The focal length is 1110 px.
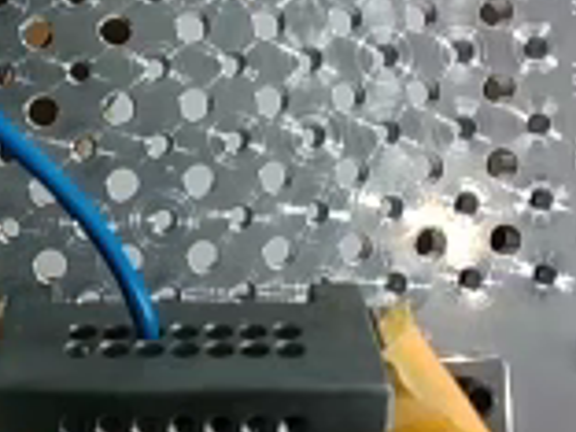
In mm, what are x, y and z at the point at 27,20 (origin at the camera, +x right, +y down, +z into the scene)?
(-66, -50, 278)

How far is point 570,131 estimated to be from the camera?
304 millimetres

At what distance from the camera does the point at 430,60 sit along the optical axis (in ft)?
0.973

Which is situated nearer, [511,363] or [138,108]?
[138,108]

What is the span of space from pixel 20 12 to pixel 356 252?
0.355 feet

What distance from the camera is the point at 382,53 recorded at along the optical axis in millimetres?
294

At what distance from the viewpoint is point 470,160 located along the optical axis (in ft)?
0.984

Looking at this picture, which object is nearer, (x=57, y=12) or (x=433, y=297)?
(x=57, y=12)

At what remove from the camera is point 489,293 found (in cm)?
30.3

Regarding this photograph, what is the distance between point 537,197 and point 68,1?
0.134m

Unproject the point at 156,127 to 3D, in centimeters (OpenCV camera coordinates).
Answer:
(-3.4, -2.3, 28.4)

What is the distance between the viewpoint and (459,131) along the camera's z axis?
29.9 cm

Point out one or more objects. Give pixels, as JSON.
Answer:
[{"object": "black rectangular connector block", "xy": [182, 378]}]

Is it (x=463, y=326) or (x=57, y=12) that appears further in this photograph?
(x=463, y=326)

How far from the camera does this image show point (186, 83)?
28.5 cm

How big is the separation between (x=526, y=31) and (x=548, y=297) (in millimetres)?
71

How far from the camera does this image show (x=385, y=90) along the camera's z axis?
295 millimetres

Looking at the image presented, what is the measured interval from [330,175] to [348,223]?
0.014 metres
